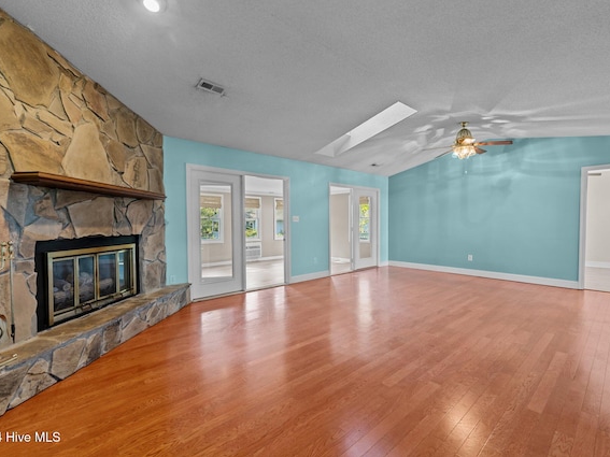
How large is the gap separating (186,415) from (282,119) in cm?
355

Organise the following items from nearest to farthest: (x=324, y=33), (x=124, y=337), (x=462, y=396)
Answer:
1. (x=462, y=396)
2. (x=324, y=33)
3. (x=124, y=337)

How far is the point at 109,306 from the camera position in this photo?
319 centimetres

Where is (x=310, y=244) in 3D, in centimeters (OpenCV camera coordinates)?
(12, 34, 616)

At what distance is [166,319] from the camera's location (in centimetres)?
370

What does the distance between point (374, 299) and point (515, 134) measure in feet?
12.8

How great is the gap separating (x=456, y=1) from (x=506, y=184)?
202 inches

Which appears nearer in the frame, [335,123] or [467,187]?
[335,123]

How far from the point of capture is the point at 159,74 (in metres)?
2.92

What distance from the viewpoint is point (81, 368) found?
2.46m

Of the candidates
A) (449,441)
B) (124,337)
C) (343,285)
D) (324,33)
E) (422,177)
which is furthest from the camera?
(422,177)

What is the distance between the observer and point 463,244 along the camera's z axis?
6.71 meters

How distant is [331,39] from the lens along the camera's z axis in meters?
2.51

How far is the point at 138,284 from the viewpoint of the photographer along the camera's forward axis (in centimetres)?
378

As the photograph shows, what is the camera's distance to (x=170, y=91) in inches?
127

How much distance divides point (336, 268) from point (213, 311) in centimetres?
402

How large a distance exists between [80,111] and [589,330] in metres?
5.78

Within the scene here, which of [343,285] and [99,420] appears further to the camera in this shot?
[343,285]

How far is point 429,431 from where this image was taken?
5.59ft

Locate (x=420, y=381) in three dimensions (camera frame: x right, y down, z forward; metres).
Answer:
(0.88, 1.17, 2.24)

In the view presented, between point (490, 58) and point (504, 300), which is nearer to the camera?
point (490, 58)

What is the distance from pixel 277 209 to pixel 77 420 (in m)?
8.29

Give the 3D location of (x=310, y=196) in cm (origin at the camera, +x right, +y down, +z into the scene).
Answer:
(12, -67, 614)
